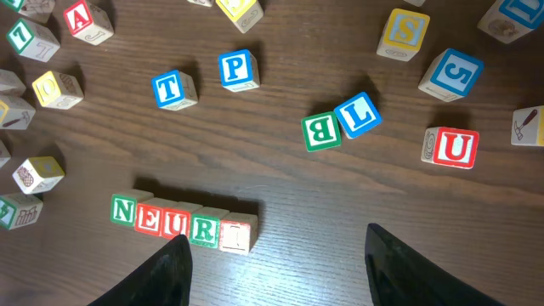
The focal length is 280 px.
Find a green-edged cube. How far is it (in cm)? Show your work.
Location: (320, 124)
Edge pixels: (317, 115), (325, 149)
Apparent size = sqrt((325 - 317)^2 + (149 - 115)^2) = 35 px
Physical size: about 3.0 cm
Depth = focal length * physical size / apparent size = 280 * 3.0 / 35 = 24.0 cm
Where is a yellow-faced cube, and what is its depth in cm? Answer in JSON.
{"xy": [57, 89], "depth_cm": 29.3}
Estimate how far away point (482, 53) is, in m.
0.239
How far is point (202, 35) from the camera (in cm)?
29.0
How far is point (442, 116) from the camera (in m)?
0.247
